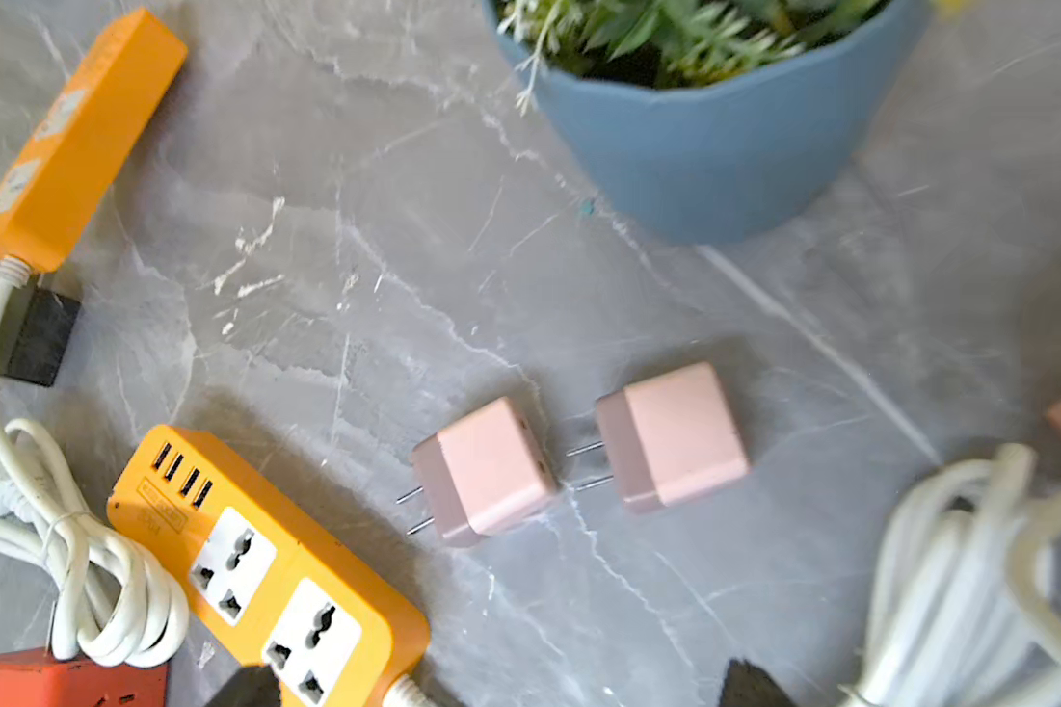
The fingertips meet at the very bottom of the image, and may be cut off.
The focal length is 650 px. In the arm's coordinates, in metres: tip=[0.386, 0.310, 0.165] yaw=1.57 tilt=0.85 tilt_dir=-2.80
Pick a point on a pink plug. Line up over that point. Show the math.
Pink plug: pixel (484, 481)
Going straight down, the gripper lands at: (644, 619)
Offset right in the image ≈ -0.053 m
Offset up in the image ≈ 0.046 m
Image right, in the arm's axes = (cos(yaw), sin(yaw)) = (cos(1.57), sin(1.57)) = (0.001, 1.000)
Image up, in the arm's axes = (-sin(yaw), cos(yaw)) = (-1.000, 0.001)
Move = offset right * image right + offset up * image up = -0.053 * (0.001, 1.000) + 0.046 * (-1.000, 0.001) = (-0.046, -0.053) m
Target = tip + move = (0.386, 0.310) + (-0.046, -0.053) = (0.340, 0.257) m
Length of the move = sqrt((-0.046)^2 + (-0.053)^2) = 0.070 m
Lined up to begin with (within 0.02 m)? 0.070 >= 0.02, so no
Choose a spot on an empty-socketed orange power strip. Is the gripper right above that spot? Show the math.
Empty-socketed orange power strip: pixel (266, 580)
Going straight down, the gripper lands at: (644, 619)
Offset right in the image ≈ -0.145 m
Offset up in the image ≈ 0.011 m
Image right, in the arm's axes = (cos(yaw), sin(yaw)) = (cos(1.57), sin(1.57)) = (0.001, 1.000)
Image up, in the arm's axes = (-sin(yaw), cos(yaw)) = (-1.000, 0.001)
Move = offset right * image right + offset up * image up = -0.145 * (0.001, 1.000) + 0.011 * (-1.000, 0.001) = (-0.011, -0.145) m
Target = tip + move = (0.386, 0.310) + (-0.011, -0.145) = (0.375, 0.165) m
Length of the move = sqrt((-0.011)^2 + (-0.145)^2) = 0.145 m
Lined up (within 0.02 m)? 0.145 >= 0.02, so no
